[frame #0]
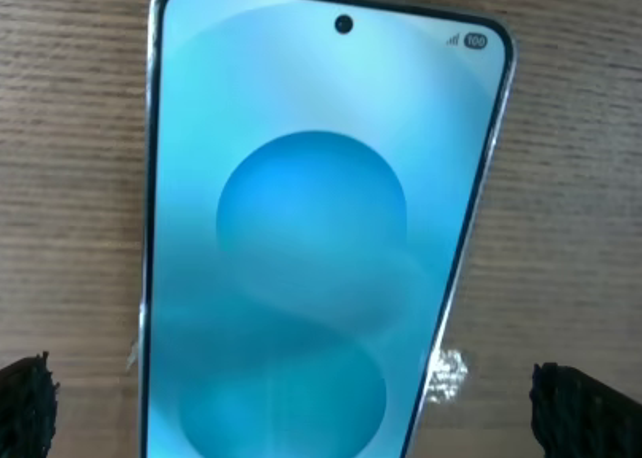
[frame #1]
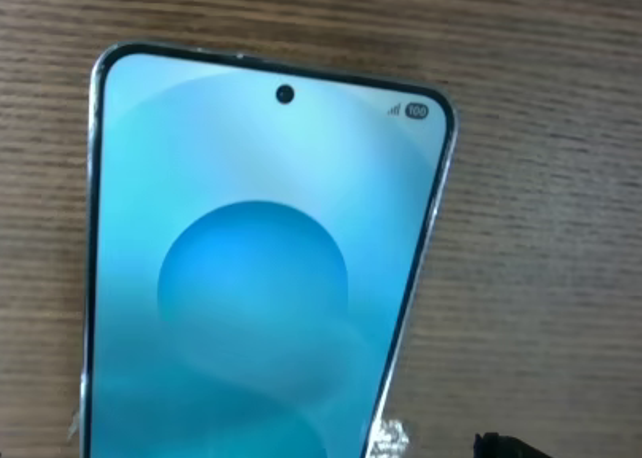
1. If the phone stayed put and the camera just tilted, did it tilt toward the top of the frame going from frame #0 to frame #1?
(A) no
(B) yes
(B)
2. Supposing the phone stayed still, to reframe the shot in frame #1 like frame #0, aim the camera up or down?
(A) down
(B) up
(A)
